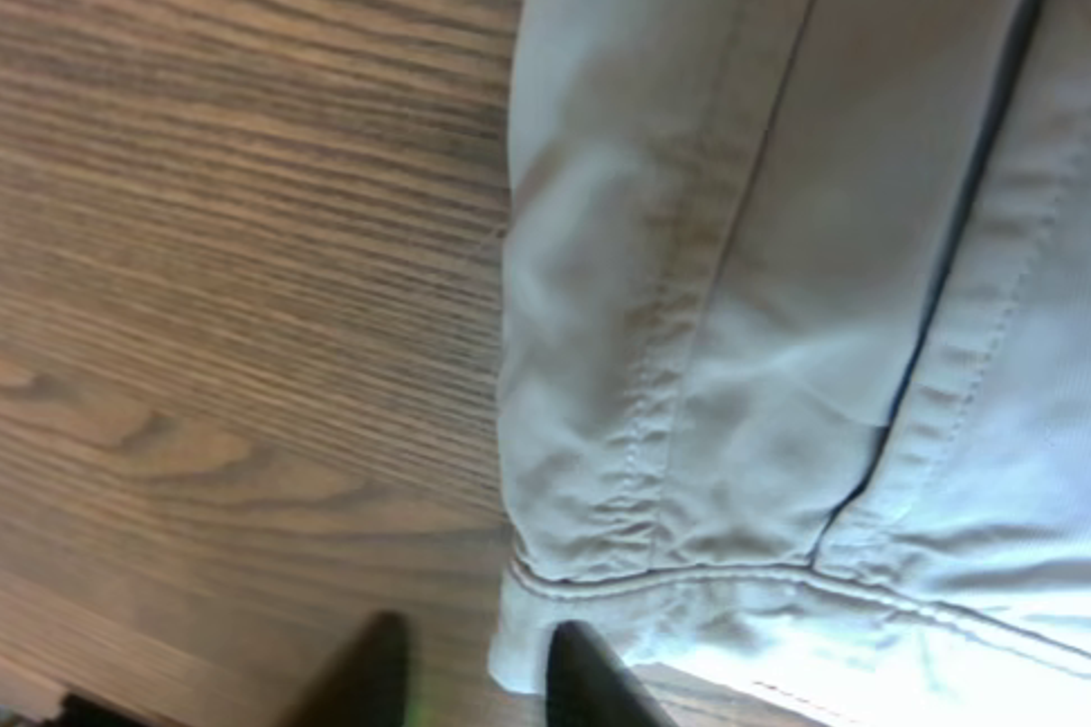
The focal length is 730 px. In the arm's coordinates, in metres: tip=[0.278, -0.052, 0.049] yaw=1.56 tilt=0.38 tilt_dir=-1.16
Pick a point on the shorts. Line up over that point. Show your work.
Shorts: pixel (775, 324)
Spot straight below the gripper: (555, 470)
Gap right in the image ≈ 0.029 m
Gap up in the image ≈ 0.032 m
Image right, in the arm's axes = (cos(yaw), sin(yaw)) = (cos(1.56), sin(1.56)) = (0.011, 1.000)
Image up, in the arm's axes = (-sin(yaw), cos(yaw)) = (-1.000, 0.011)
Move = gap right × image right + gap up × image up = 0.029 × (0.011, 1.000) + 0.032 × (-1.000, 0.011) = (-0.032, 0.029) m
Goal = tip + move = (0.278, -0.052) + (-0.032, 0.029) = (0.246, -0.023) m
Length of the move = √((-0.032)² + 0.029²) = 0.043 m
Lined up already (within 0.02 m)? 0.043 ≥ 0.02, so no
